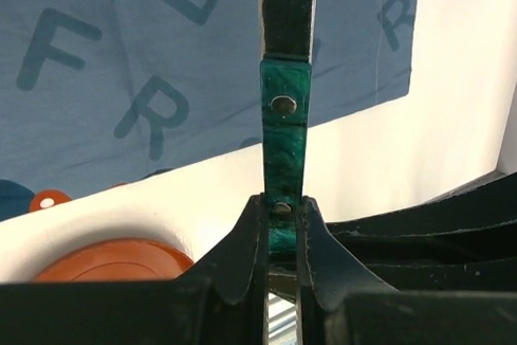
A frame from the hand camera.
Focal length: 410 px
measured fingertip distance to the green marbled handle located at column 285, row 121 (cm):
4.8
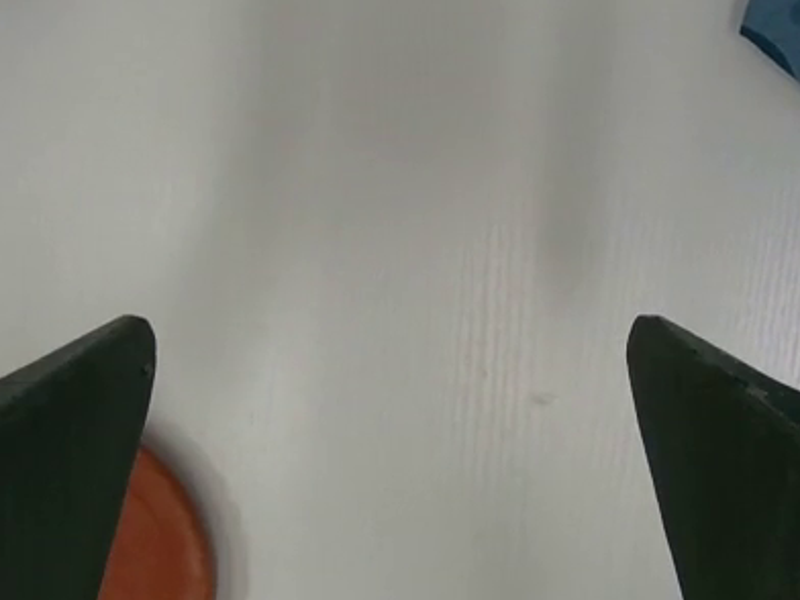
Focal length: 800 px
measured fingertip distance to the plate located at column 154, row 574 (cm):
34.7
